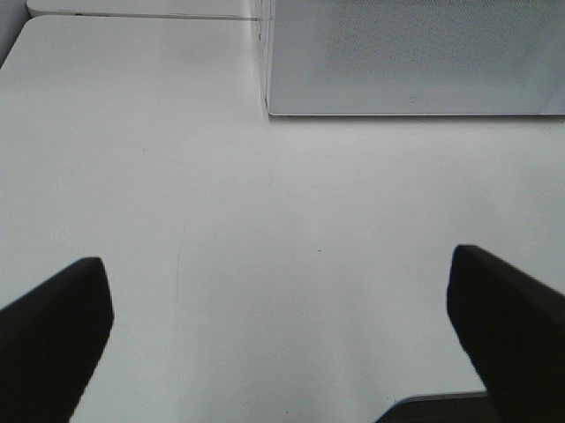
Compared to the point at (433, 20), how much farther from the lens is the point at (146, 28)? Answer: 8.0 inches
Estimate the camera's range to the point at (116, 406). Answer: 12.6 inches
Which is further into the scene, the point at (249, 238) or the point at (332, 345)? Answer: the point at (249, 238)
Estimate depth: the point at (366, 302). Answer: 15.3 inches
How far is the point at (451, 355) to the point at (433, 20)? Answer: 12.9 inches
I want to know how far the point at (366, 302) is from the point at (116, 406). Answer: 8.4 inches
